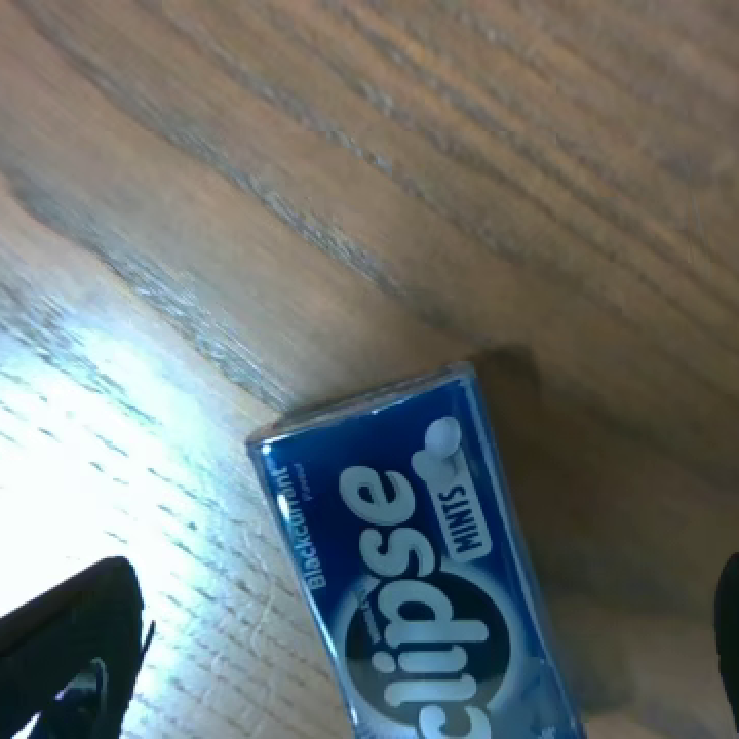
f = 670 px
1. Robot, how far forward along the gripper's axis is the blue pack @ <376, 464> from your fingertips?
0.018 m
